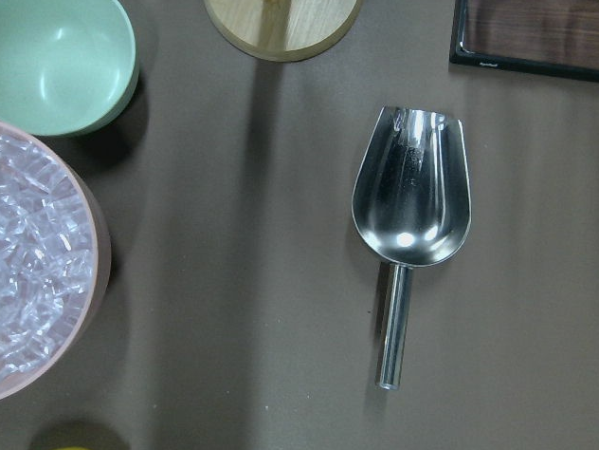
Checking: how far is the surface at [27, 51] from the surface at [136, 282] in inches? Answer in JSON.
Answer: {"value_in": 8.8}
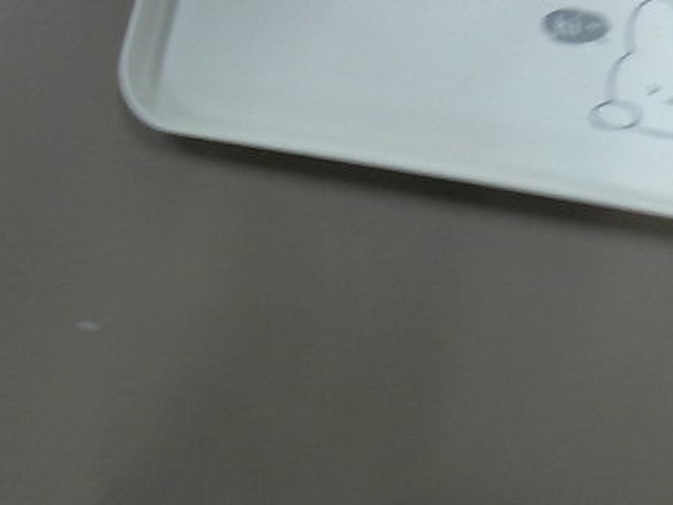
Checking: how far is the surface at [344, 170] from the surface at [22, 303] in inches? Answer in JSON.
Answer: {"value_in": 6.4}
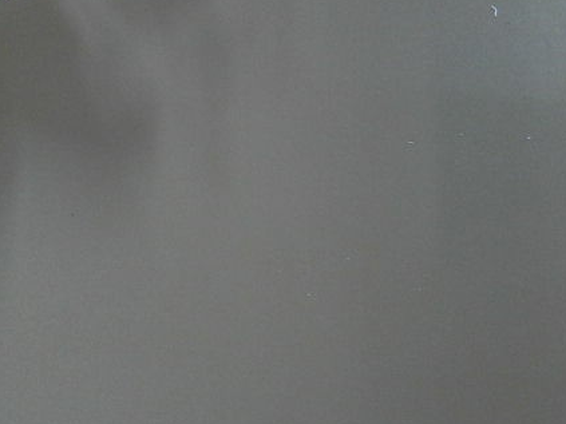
Checking: how far is the surface at [487, 351] from the surface at [287, 186] in inches? Answer in JSON.
Answer: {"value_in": 5.8}
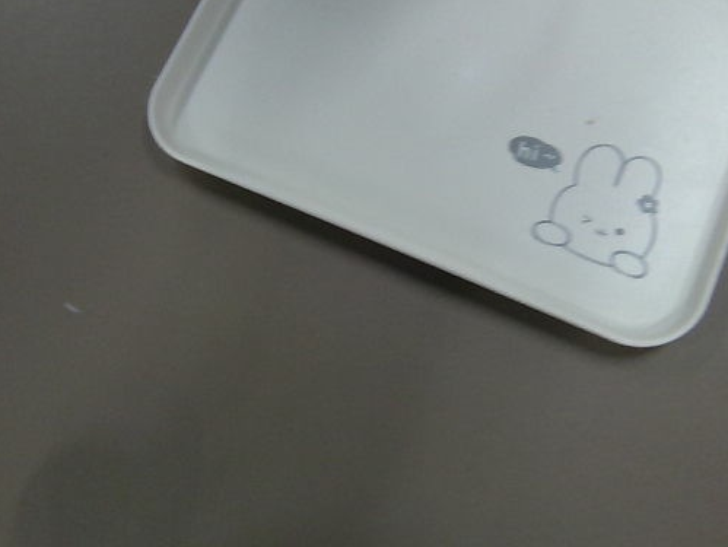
Checking: how far is the surface at [270, 45] from the surface at [298, 422] in inches? Answer in JSON.
Answer: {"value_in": 8.2}
